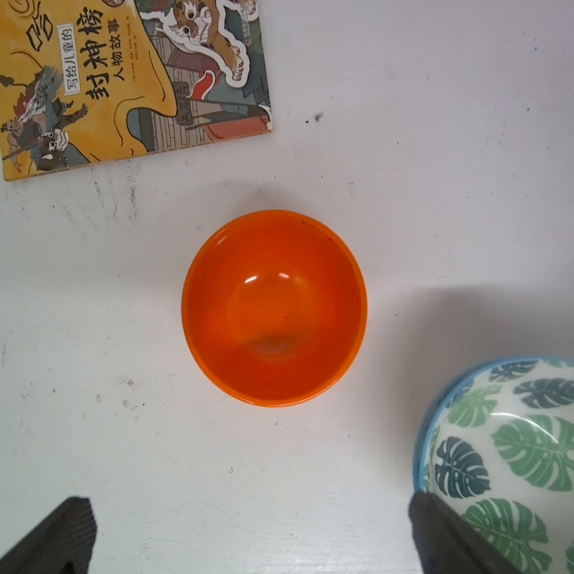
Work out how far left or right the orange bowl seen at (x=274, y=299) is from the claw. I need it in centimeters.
right by 1.6 cm
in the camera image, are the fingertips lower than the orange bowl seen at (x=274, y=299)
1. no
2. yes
2
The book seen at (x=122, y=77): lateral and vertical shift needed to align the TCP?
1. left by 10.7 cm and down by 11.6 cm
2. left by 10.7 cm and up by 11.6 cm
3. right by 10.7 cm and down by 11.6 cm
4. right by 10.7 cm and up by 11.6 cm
2
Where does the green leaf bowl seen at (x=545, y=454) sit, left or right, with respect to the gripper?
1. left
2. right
2
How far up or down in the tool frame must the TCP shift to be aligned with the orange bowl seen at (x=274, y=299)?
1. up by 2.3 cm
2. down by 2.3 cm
2
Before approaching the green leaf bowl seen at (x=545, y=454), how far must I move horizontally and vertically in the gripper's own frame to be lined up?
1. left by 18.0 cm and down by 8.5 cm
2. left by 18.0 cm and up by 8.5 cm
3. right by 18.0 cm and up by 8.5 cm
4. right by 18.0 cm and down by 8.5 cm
4
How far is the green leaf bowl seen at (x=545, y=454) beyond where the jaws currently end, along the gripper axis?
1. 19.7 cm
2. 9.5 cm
2
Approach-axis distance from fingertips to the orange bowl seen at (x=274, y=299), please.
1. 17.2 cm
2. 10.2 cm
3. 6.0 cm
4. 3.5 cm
1
